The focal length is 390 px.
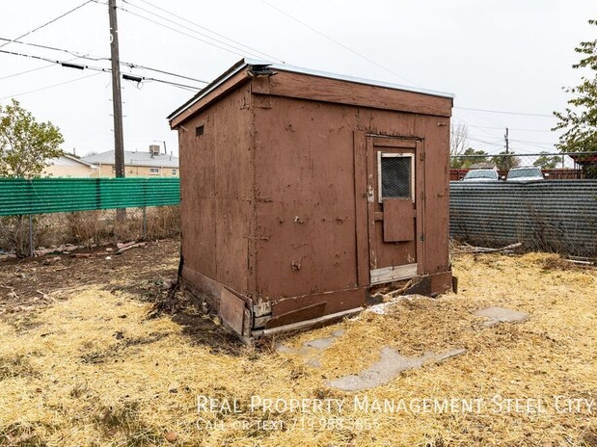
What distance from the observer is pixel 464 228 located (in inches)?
387

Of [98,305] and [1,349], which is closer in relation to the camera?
[1,349]

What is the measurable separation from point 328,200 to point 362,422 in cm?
244

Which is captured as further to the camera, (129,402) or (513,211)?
(513,211)

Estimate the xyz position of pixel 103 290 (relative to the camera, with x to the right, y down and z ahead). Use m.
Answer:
(-3.26, 1.12, 6.55)

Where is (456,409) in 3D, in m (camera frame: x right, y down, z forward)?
(1.15, 1.35, 2.82)

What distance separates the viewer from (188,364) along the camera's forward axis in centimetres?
367

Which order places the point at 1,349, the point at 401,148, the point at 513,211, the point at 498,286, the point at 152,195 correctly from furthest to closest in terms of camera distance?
the point at 152,195, the point at 513,211, the point at 498,286, the point at 401,148, the point at 1,349

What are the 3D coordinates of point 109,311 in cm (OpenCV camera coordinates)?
(-260, 121, 538)

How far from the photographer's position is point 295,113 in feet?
14.0

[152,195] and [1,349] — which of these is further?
[152,195]

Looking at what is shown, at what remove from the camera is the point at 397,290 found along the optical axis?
5.13 metres

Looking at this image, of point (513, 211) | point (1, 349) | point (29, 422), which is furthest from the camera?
point (513, 211)

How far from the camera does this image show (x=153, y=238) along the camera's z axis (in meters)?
11.7

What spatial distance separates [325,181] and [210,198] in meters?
1.65

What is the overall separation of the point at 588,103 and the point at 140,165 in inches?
1557

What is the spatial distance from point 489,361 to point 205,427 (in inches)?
99.4

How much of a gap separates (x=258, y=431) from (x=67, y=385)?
5.94ft

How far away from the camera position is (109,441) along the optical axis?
8.51ft

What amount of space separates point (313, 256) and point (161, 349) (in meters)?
1.88

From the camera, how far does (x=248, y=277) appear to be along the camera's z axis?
13.6ft

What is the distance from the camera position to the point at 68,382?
11.1 feet

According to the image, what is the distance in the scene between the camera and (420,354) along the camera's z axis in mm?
3688
